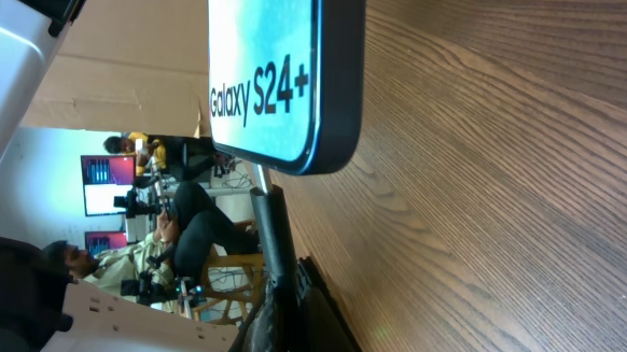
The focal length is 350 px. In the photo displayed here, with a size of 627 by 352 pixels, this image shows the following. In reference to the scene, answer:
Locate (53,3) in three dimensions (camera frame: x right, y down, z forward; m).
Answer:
(-0.131, -0.087, 0.170)

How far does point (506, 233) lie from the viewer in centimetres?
28.1

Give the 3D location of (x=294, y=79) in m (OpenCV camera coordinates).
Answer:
(-0.003, -0.015, 0.054)

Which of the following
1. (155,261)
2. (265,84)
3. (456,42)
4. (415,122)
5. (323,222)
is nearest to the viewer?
(265,84)

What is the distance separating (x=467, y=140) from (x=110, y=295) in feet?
1.16

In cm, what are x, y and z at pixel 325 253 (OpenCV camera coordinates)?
(1.8, 11.4, 51.5)

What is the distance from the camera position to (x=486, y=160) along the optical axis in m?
0.29

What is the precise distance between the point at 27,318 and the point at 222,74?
256 mm

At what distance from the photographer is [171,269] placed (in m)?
1.84

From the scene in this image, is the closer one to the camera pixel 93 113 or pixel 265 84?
pixel 265 84

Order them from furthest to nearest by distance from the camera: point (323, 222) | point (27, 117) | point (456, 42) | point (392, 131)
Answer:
point (27, 117) → point (323, 222) → point (392, 131) → point (456, 42)

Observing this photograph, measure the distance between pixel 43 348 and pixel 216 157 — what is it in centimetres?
306.7

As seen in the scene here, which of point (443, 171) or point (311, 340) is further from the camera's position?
point (443, 171)

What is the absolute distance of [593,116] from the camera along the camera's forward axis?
231 millimetres

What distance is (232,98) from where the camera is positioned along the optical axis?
0.09m

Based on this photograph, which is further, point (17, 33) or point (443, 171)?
point (443, 171)

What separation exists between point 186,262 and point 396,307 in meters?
1.67

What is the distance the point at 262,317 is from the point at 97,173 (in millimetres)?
3397

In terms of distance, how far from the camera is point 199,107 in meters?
0.78

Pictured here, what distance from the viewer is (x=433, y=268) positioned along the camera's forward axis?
1.129 ft

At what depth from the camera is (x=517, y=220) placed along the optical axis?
10.76 inches

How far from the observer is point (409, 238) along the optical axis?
0.37m

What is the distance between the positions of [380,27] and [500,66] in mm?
167
